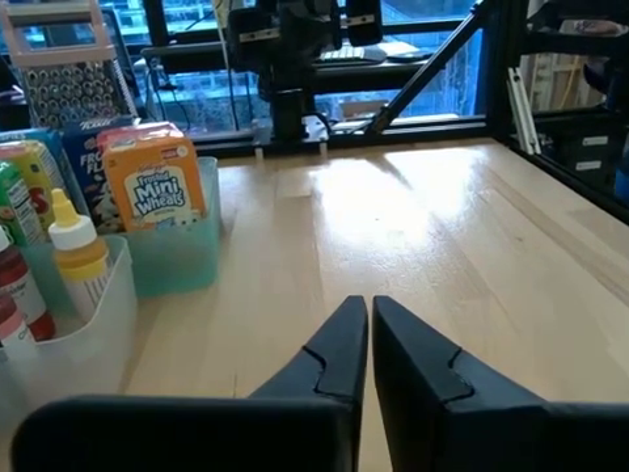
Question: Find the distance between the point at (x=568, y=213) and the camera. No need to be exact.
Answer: 47 cm

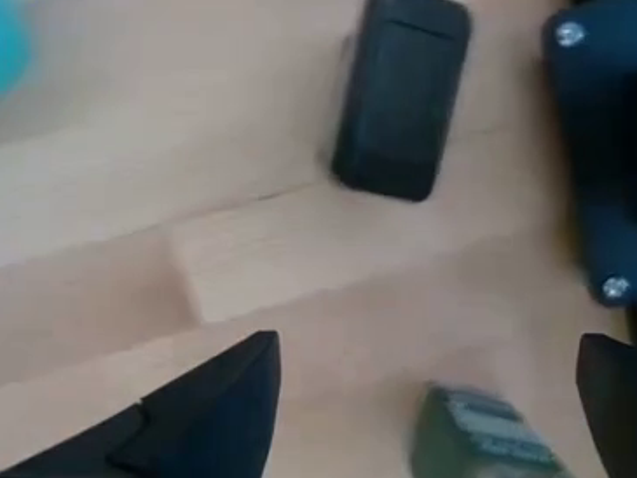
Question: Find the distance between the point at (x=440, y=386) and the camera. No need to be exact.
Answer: 26 cm

